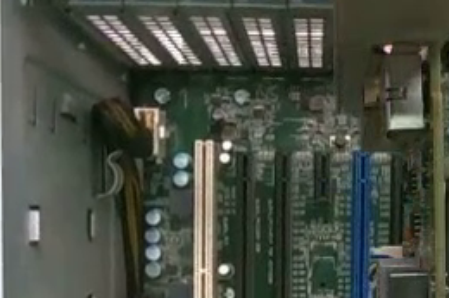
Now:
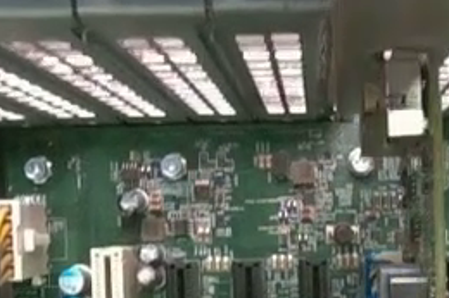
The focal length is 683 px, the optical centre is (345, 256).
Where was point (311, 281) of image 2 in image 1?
[320, 166]
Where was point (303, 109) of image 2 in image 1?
[320, 65]
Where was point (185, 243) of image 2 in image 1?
[246, 143]
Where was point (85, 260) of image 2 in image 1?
[189, 149]
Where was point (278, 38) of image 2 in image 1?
[313, 21]
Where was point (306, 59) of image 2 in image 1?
[325, 32]
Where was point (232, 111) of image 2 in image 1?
[280, 64]
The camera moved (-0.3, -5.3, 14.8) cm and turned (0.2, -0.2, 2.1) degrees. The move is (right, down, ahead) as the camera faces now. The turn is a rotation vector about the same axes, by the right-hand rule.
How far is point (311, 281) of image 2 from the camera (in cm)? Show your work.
Match in image 1: (320, 166)
Lens distortion: small
Corrected for the turn = (320, 166) rotated by (-0.2, 0.2, -2.1) degrees = (319, 169)
Shift in y = 169 − 281 = -112 px
Pixels from centre = 169 − 256 = -87 px
Depth = (focal length × move down − pixels from centre × move ahead) / shift = (683 × (-5.3) − (-87) × 14.8) / (-112) = (-3619.9 − (-1287.6)) / (-112) = -2332.3 / (-112) = 20.8 cm
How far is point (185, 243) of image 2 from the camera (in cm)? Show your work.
Match in image 1: (246, 143)
Lens distortion: small
Corrected for the turn = (246, 143) rotated by (-0.2, 0.2, -2.1) degrees = (244, 149)
Shift in y = 149 − 243 = -94 px
Pixels from centre = 149 − 256 = -107 px
Depth = (focal length × move down − pixels from centre × move ahead) / shift = (683 × (-5.3) − (-107) × 14.8) / (-94) = (-3619.9 − (-1583.6)) / (-94) = -2036.3 / (-94) = 21.7 cm
